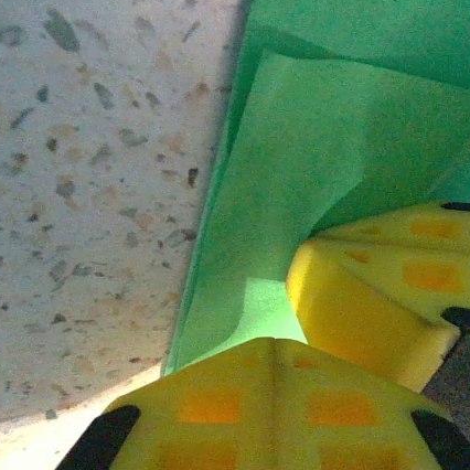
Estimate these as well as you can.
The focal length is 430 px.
### Which direction, left or right, aligns the end effector with the green sheet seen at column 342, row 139? Tell me briefly.
Should be right.

### In gripper-forward terms, how far away is the green sheet from the tips in inches? Tell me briefly.
That'd be 0.7 in.

### vertical distance from gripper axis to the green sheet (end-effector frame) in inches? Tell me briefly.
Target offset 1.8 in up.

